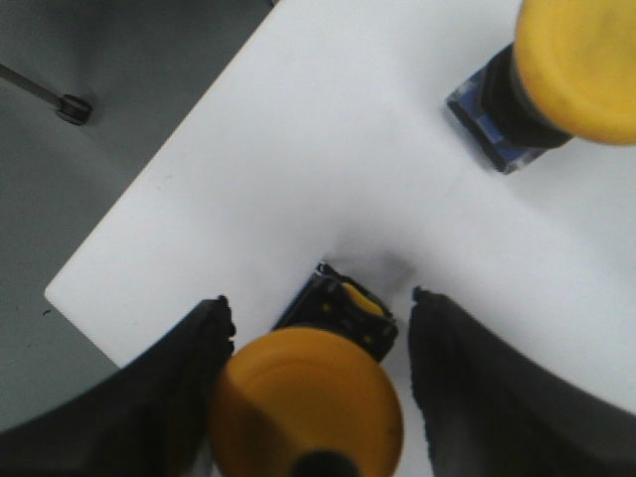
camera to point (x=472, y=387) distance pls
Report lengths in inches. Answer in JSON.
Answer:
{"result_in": 3.4}
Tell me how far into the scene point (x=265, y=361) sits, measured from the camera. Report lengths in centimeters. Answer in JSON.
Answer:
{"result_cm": 9.3}
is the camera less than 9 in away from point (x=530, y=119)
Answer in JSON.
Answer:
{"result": true}
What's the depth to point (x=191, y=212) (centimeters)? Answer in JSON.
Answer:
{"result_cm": 17.2}
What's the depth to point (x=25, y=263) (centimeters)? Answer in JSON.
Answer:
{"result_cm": 99.0}
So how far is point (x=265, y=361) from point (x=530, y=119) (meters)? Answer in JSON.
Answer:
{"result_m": 0.081}
